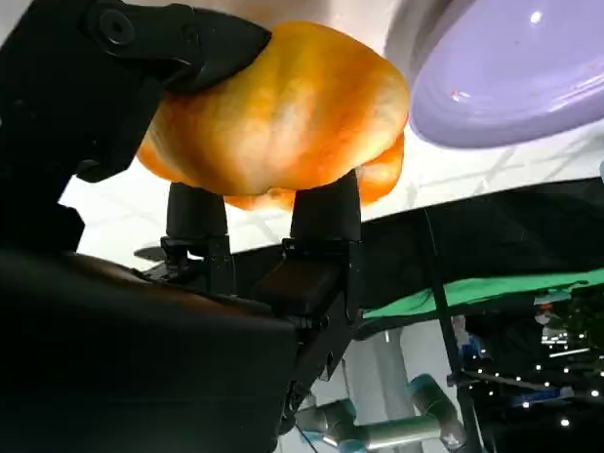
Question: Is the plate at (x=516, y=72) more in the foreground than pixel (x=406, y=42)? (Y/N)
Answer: N

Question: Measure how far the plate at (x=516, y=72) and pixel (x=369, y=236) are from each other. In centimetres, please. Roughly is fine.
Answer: 61 cm

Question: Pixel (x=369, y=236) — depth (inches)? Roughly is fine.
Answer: 33 in

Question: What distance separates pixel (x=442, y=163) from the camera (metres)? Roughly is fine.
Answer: 0.38 m

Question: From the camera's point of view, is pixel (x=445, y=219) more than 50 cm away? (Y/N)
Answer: Y

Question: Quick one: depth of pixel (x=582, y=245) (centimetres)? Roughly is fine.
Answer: 76 cm

